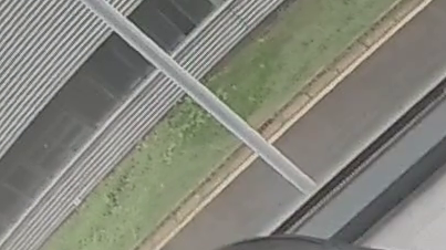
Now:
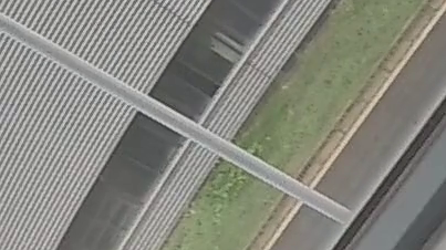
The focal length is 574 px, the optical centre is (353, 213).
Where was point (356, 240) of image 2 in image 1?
[323, 202]
